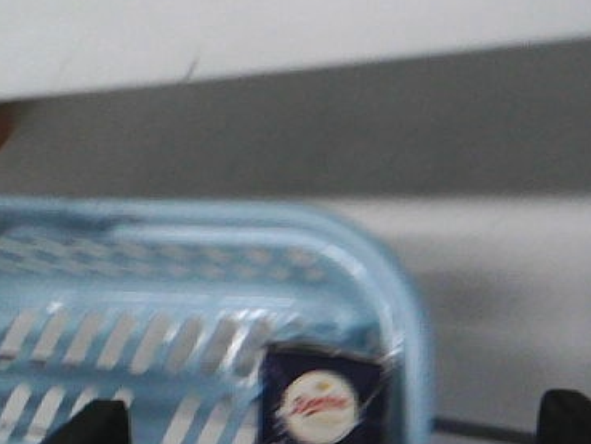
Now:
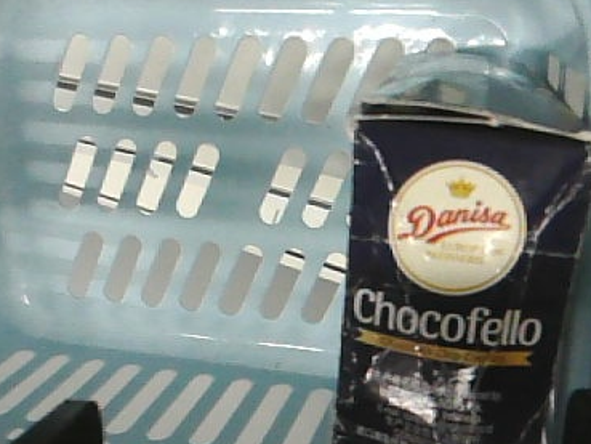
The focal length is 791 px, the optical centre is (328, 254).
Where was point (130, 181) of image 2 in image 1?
[43, 421]
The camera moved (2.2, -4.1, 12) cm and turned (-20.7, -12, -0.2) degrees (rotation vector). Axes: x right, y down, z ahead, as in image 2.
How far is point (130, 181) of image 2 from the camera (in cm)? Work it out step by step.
Match in image 1: (43, 421)
Lens distortion: small
With the camera's turn undone = (43, 421) rotated by (20.7, 12, 0.2) degrees = (223, 129)
Disparity in x = 223 - 130 = 93 px
Pixels from centre = 223 - 328 = -105 px
Depth = (focal length * move right - pixels from centre * move ahead) / disparity = (791 * 2.2 - (-105) * 12) / 93 = (1740.2 - (-1260)) / 93 = 3000.2 / 93 = 32.3 cm
